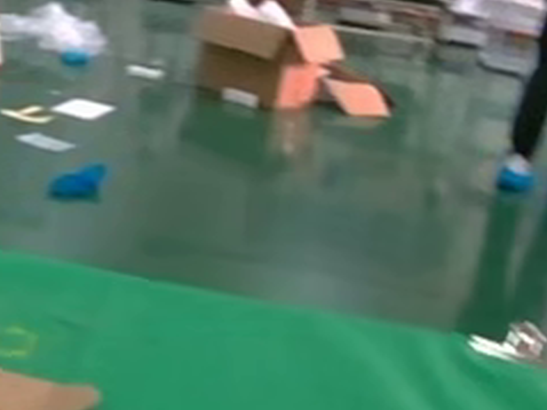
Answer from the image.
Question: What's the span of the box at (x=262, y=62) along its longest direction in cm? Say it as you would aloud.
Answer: sixty-one centimetres

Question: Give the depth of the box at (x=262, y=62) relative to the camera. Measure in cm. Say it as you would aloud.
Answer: four hundred thirty centimetres

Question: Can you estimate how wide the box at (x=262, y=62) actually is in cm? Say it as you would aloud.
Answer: forty-one centimetres

